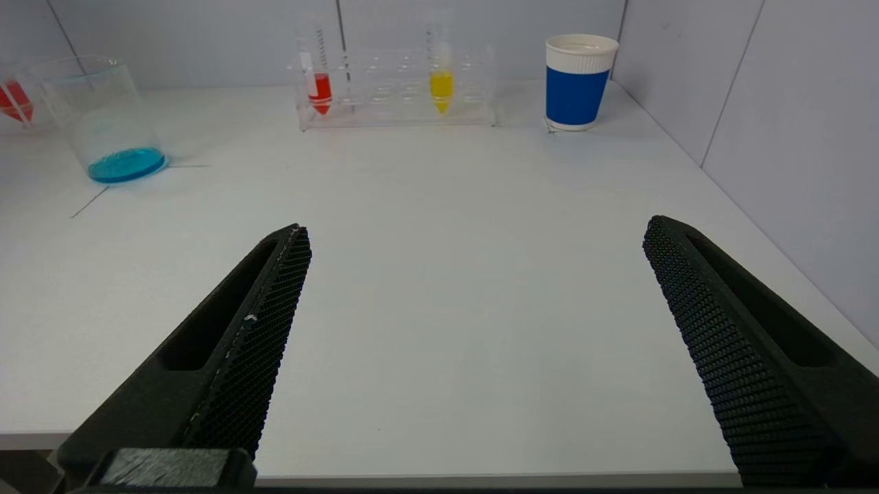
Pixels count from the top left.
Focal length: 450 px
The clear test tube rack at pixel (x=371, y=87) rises 8 centimetres from the table.
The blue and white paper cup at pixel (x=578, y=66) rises 9 centimetres from the table.
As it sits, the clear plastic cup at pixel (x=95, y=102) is 11 centimetres tall.
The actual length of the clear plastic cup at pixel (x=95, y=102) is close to 14 centimetres.
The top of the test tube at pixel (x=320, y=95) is 8 centimetres above the table.
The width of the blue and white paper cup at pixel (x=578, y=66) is 6 centimetres.
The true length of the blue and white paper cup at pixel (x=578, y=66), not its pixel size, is 11 centimetres.
